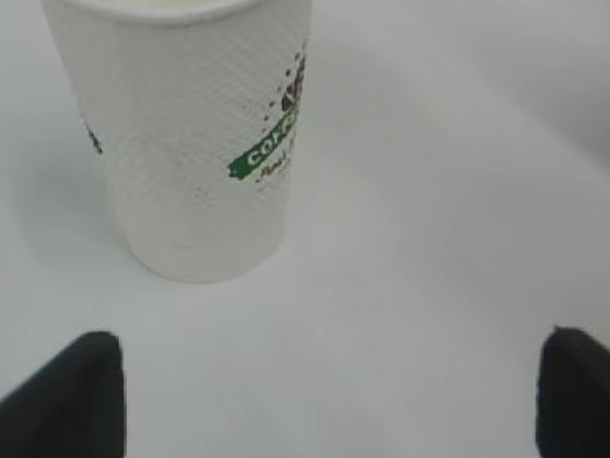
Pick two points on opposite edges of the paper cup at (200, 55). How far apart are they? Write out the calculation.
True span ≈ 6.7 cm
Edge pixels: (78, 103), (310, 14)
Apparent span = sqrt((310 - 78)^2 + (103 - 14)^2) = 248 px
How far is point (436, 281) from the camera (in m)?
0.265
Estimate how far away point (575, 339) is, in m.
0.114
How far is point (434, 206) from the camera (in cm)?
29.2
